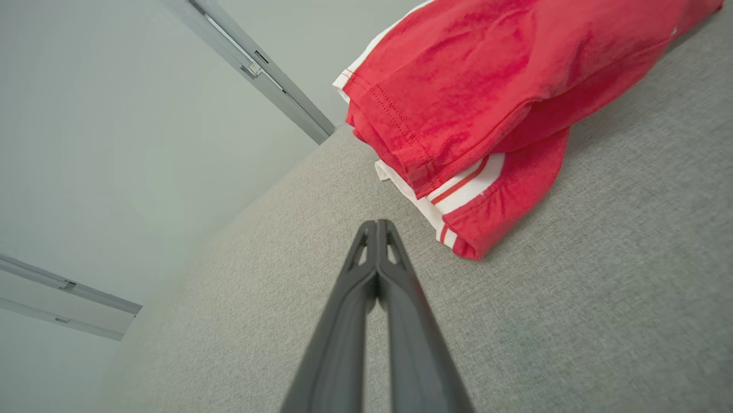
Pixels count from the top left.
The camera sees the striped hem near column 464, row 198 at a depth of 14.9 cm.
The camera sees the wall rail near column 260, row 66 at a depth of 62.5 cm.
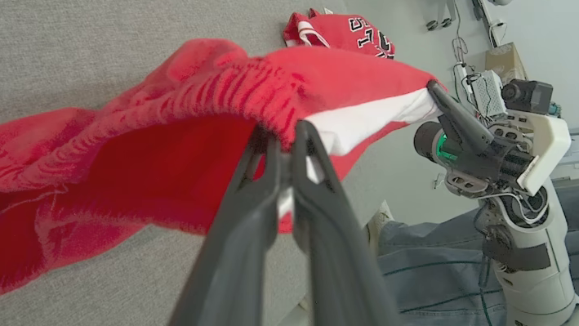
The camera sees point column 101, row 302 at a depth of 26.6 cm.
The camera sees point column 105, row 70 at a depth of 28.3 cm.
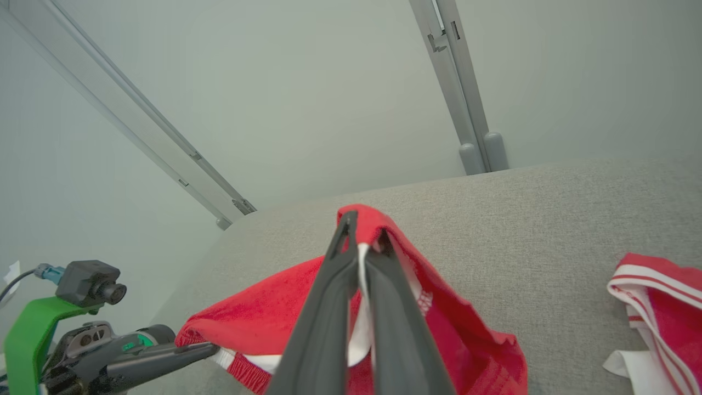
The camera sees the pale wall near column 329, row 109 at a depth of 70.2 cm.
The camera sees point column 275, row 220 at a depth of 57.1 cm.
